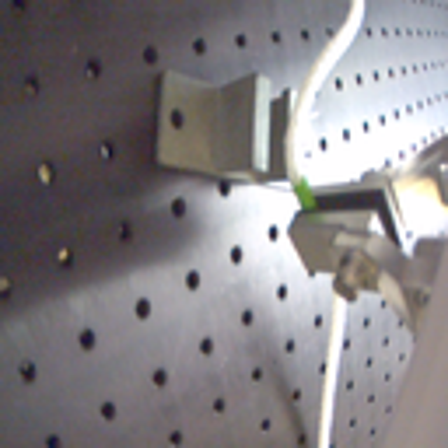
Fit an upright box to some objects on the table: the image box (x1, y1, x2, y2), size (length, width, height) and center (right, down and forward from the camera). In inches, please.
gray metal bracket: [158, 70, 294, 182]; [2.1, 1.2, 1.1]; [0.1, -1.2, 5.8] in

